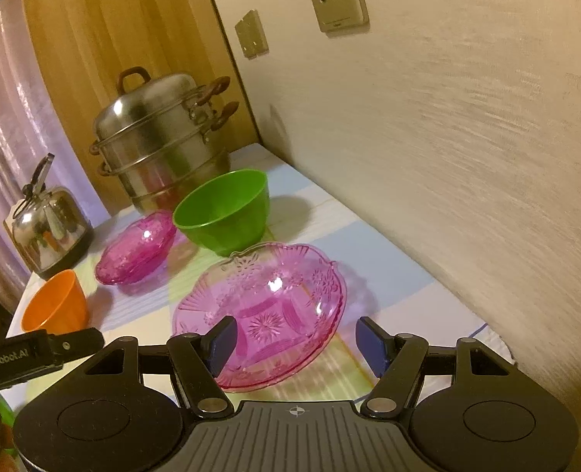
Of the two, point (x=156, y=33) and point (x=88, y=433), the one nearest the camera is point (x=88, y=433).
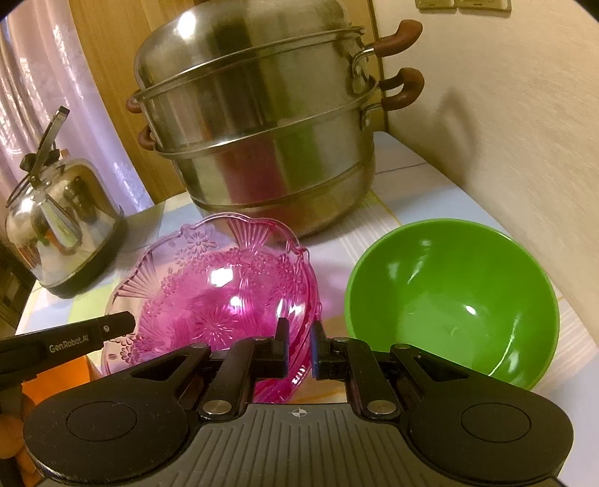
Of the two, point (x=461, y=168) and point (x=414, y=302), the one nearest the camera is point (x=414, y=302).
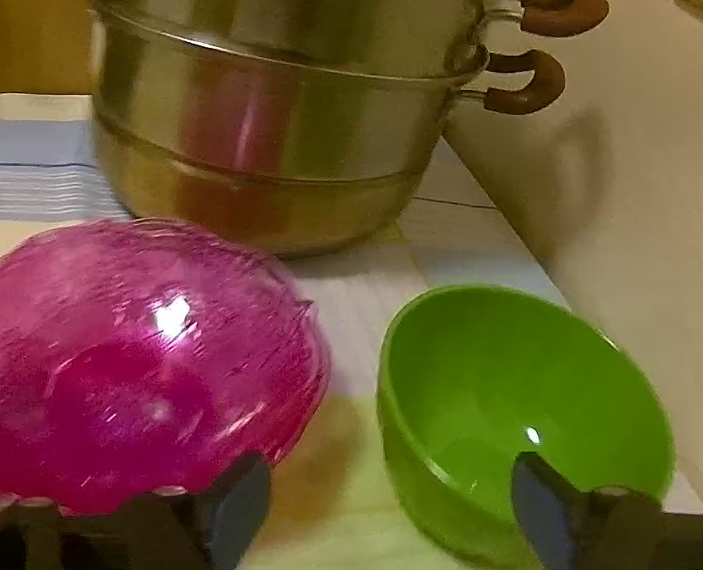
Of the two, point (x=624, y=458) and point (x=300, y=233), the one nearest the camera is point (x=624, y=458).
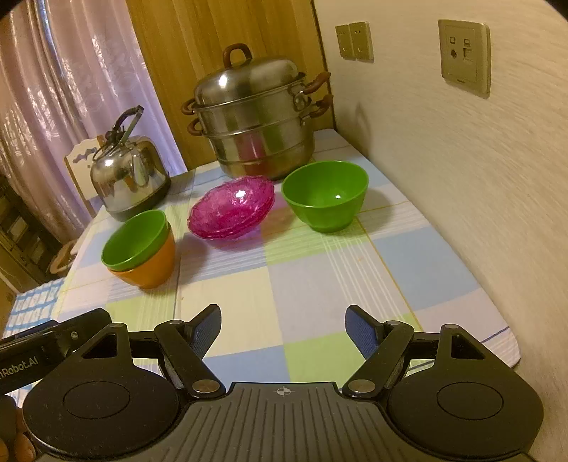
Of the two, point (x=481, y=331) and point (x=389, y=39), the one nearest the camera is point (x=481, y=331).
